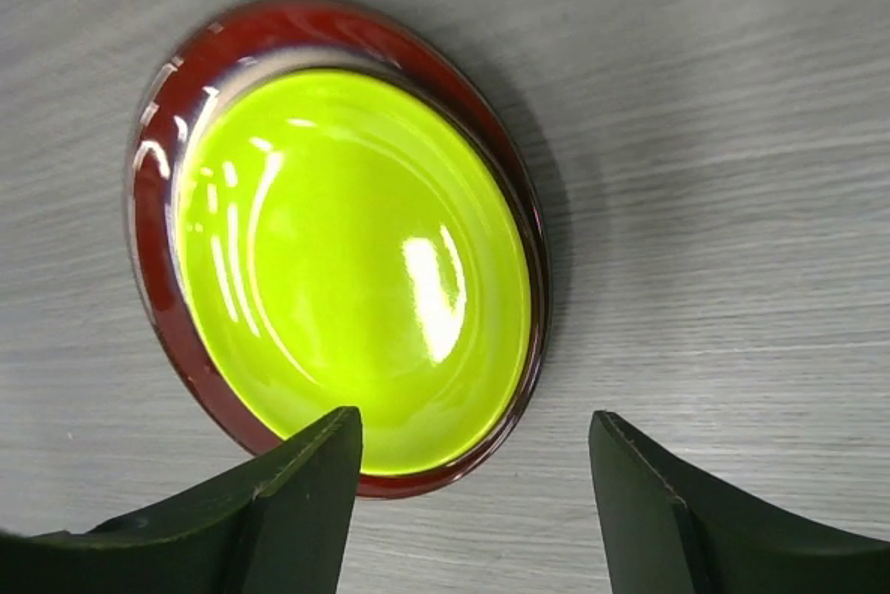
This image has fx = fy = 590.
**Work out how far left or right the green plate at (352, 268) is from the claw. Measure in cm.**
left by 4.7 cm

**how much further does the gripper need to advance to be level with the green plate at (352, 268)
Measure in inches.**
~3.3 in

